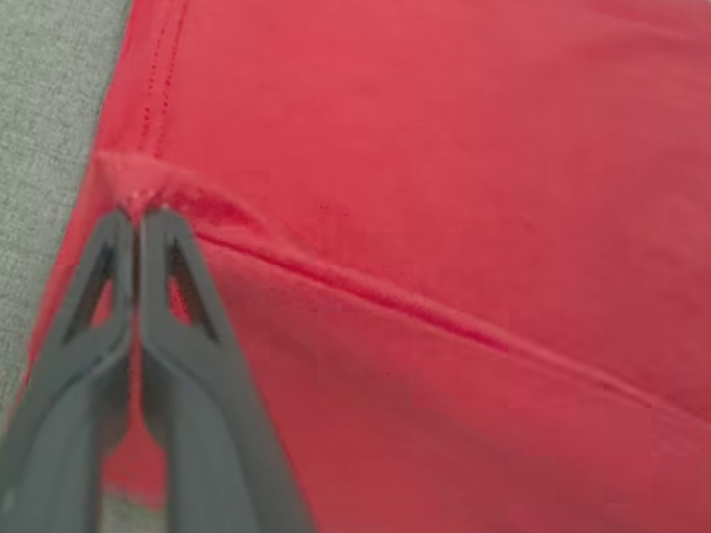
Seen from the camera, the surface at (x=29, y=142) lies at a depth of 17.3cm.
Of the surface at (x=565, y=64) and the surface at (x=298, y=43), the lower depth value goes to the surface at (x=298, y=43).
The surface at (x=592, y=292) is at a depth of 24.8cm.
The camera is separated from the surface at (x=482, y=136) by 26.2cm.
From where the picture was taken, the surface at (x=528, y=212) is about 25.4cm away.
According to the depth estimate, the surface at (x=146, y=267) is 9.0cm from the camera.
